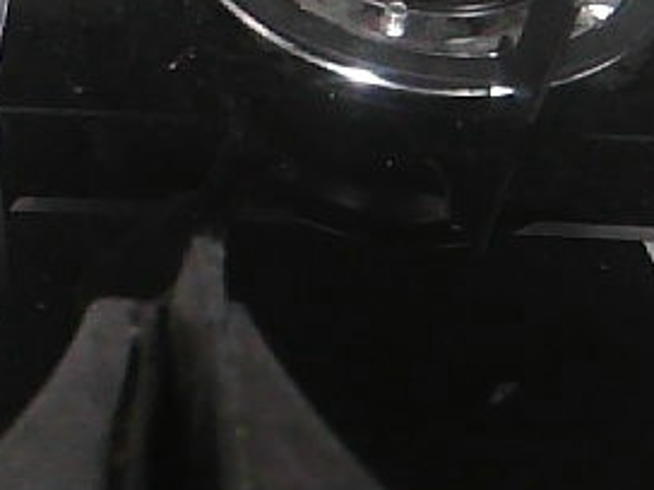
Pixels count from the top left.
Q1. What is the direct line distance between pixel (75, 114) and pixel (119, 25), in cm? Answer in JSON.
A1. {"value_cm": 4.4}

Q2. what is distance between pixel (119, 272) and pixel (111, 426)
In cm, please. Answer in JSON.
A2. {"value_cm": 23.5}

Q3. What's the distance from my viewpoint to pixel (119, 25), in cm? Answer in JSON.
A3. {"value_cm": 38.8}

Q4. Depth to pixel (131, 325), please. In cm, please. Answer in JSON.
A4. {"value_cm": 11.7}

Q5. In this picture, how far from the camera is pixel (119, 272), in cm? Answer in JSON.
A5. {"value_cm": 32.6}

